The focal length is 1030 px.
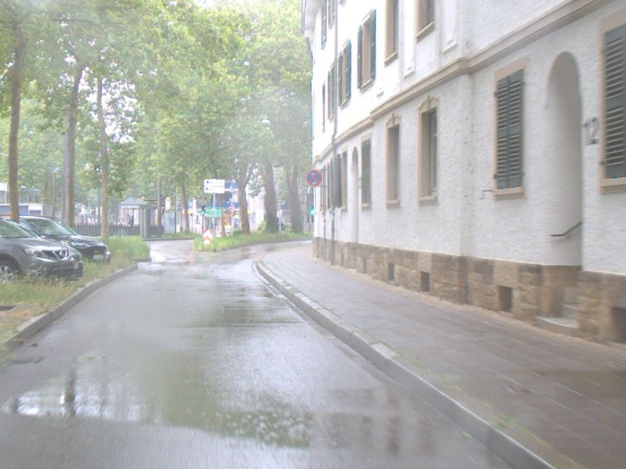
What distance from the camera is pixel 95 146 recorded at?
152 ft

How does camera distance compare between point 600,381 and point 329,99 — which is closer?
point 600,381

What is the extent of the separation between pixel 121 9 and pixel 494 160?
15582mm

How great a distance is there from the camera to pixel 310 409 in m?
9.09

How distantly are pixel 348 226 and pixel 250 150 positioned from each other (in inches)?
1643

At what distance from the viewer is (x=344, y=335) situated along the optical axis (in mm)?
14263

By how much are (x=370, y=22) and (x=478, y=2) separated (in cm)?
1040

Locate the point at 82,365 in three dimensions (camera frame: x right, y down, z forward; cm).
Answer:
(-263, 143, 1168)

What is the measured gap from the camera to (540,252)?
13976 millimetres

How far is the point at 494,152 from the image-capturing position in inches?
632

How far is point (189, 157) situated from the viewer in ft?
236

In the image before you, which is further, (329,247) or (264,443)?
(329,247)

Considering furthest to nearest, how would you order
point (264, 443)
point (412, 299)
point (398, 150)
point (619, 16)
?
point (398, 150)
point (412, 299)
point (619, 16)
point (264, 443)

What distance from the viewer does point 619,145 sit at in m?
11.4

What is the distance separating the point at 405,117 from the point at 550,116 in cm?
796

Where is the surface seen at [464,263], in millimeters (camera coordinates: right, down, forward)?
(2433, 454, 17002)

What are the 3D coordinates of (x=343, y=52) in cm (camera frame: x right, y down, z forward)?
(89, -523, 3135)

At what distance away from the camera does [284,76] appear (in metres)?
74.8

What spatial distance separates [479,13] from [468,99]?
1296 mm

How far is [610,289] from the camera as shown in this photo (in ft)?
38.0

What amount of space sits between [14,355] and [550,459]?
800cm

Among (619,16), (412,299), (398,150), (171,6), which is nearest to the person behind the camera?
(619,16)

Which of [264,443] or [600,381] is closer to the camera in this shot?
[264,443]
